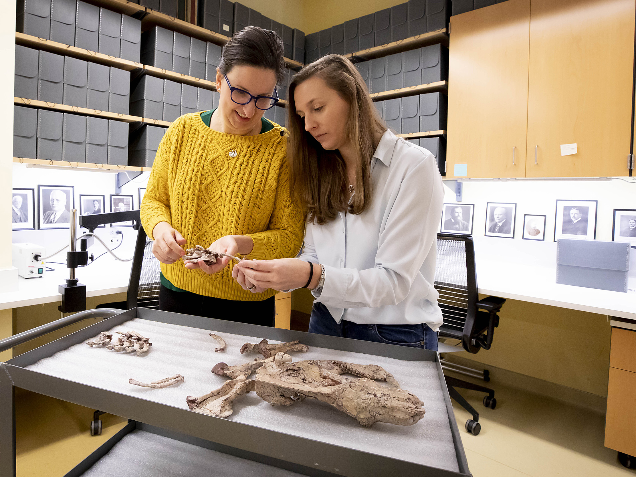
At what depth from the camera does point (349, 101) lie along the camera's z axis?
1.11m

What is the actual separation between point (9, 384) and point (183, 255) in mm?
481

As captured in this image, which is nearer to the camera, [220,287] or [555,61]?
[220,287]

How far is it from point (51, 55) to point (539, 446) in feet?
11.3

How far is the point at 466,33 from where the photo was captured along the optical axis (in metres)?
2.91

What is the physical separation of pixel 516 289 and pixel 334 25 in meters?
3.13

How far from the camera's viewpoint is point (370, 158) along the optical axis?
44.1 inches

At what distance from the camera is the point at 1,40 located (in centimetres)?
187

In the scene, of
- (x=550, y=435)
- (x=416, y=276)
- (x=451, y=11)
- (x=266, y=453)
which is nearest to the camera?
(x=266, y=453)

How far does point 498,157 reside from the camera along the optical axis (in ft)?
9.17

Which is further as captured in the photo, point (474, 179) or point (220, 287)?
point (474, 179)

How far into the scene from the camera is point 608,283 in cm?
245

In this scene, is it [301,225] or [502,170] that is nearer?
[301,225]

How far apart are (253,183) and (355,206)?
35 centimetres

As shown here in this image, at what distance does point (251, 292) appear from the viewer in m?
1.29

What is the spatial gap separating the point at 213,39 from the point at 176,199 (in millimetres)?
2293

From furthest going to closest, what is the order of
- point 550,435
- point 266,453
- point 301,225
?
1. point 550,435
2. point 301,225
3. point 266,453

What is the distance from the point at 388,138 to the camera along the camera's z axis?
1.11 m

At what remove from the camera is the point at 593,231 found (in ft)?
8.95

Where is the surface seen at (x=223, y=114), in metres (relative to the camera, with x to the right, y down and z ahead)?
(-0.30, -0.39, 1.29)

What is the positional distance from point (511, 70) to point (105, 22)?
2591mm

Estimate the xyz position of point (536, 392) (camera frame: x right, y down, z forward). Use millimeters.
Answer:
(1569, 1102, 2930)

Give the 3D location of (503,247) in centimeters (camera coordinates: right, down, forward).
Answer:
(143, 7, 314)
